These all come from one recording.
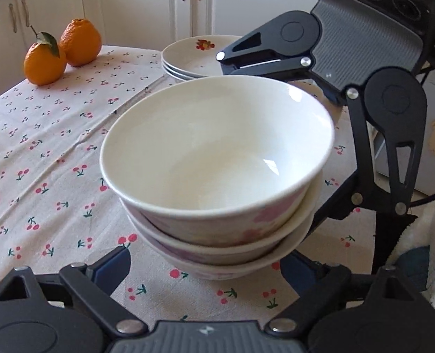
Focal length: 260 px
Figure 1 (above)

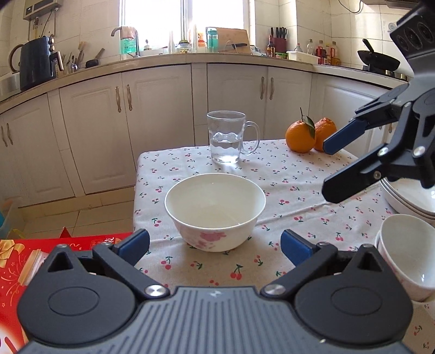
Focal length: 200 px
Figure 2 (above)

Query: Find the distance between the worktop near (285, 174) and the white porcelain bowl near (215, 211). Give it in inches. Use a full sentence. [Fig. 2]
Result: The distance from the worktop near (285, 174) to the white porcelain bowl near (215, 211) is 7.2 inches.
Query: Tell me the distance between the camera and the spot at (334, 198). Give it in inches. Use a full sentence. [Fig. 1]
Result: From the lens, the spot at (334, 198) is about 5.6 inches away.
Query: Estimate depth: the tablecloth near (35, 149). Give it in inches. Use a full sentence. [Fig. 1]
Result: The tablecloth near (35, 149) sits 9.5 inches from the camera.
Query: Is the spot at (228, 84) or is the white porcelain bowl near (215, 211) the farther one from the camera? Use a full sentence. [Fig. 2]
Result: Checking the spot at (228, 84) against the white porcelain bowl near (215, 211), the farther from the camera turns out to be the spot at (228, 84).
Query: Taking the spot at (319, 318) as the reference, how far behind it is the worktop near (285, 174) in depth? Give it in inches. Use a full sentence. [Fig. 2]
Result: The depth offset of the worktop near (285, 174) relative to the spot at (319, 318) is 13.5 inches.
